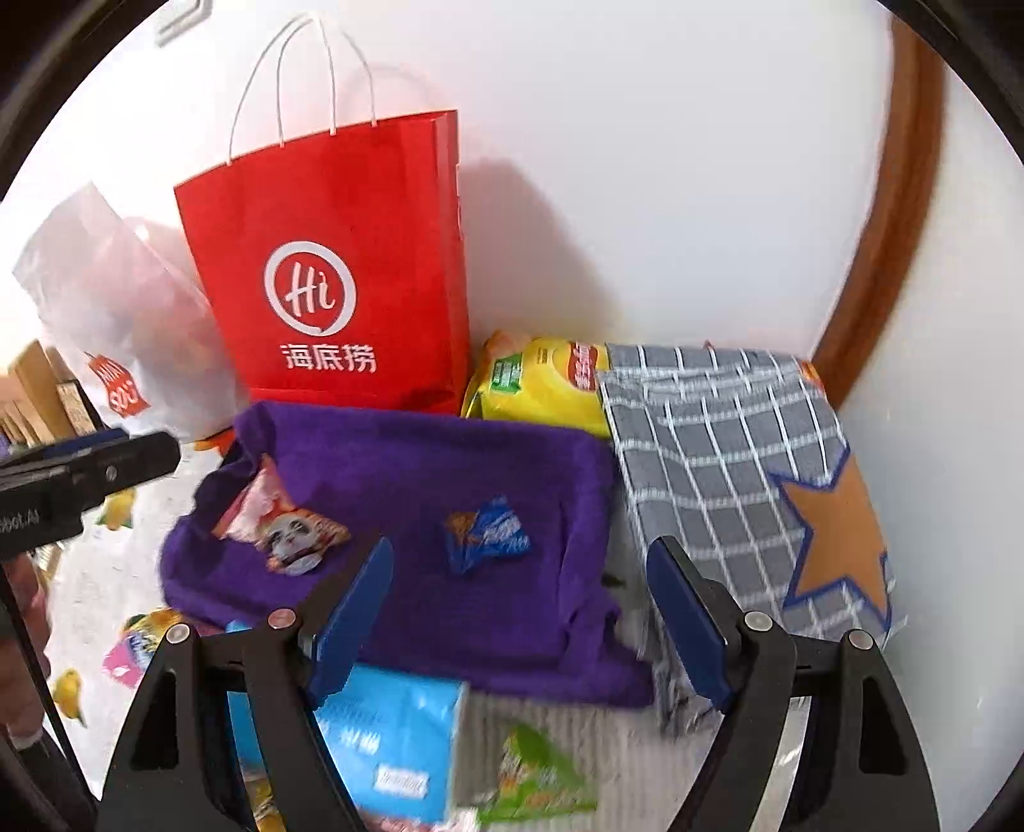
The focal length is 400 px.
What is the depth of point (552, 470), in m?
0.324
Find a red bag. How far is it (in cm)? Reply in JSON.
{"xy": [325, 244], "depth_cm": 22.7}
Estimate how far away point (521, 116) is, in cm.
26.2
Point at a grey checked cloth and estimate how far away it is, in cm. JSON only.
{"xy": [702, 425], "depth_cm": 33.8}
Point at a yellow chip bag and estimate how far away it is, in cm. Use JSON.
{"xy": [528, 379], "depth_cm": 35.5}
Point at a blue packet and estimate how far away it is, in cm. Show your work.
Location: (488, 532)
Edge pixels: (447, 546), (520, 522)
Apparent size = √((520 − 447)² + (546 − 522)²) = 77 px
True size ≈ 5.8 cm
Distance = focal length × true size ÷ apparent size = 400 × 5.8 ÷ 77 = 30.1 cm
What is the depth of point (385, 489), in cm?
31.8
